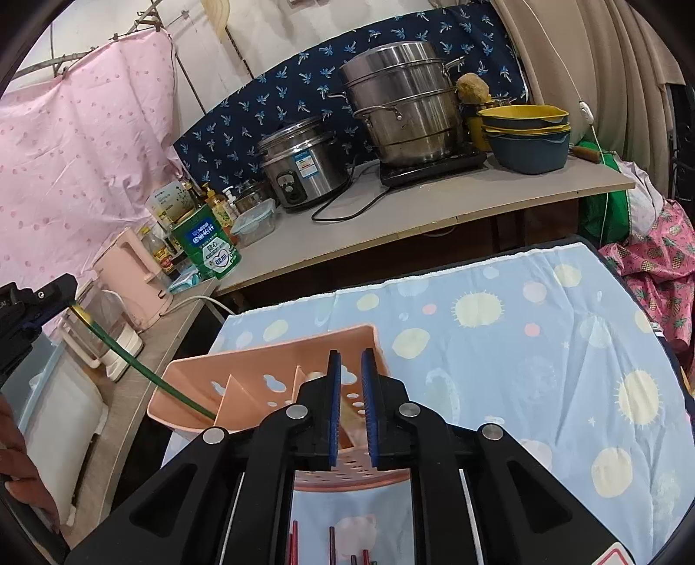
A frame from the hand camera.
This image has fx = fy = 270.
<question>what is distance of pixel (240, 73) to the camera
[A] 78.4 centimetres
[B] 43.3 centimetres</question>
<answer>[A] 78.4 centimetres</answer>
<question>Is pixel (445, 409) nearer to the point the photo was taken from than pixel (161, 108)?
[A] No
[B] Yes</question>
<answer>[B] Yes</answer>
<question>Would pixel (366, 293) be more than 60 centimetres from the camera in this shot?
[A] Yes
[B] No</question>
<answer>[B] No</answer>
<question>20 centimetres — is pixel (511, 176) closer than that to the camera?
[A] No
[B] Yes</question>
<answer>[A] No</answer>
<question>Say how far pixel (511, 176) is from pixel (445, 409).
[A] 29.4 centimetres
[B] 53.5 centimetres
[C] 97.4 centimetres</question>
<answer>[B] 53.5 centimetres</answer>
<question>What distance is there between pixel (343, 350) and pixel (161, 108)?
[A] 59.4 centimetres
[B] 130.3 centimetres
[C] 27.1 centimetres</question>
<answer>[B] 130.3 centimetres</answer>
